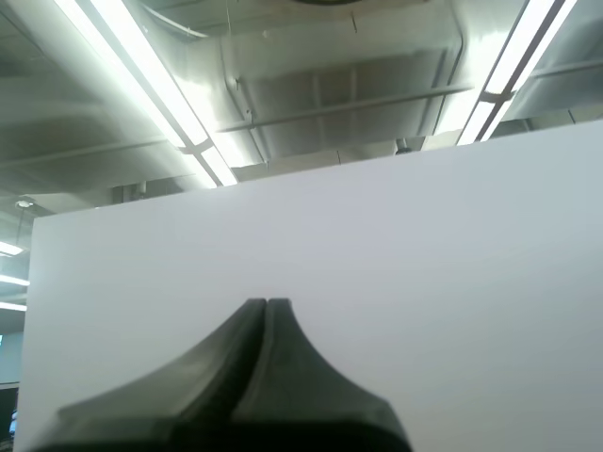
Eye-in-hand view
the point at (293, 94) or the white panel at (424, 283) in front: the white panel at (424, 283)
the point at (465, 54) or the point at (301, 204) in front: the point at (301, 204)
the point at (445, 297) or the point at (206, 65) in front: the point at (445, 297)
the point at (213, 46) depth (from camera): 2.06 m
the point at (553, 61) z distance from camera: 2.07 m
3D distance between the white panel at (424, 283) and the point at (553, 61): 2.21 m
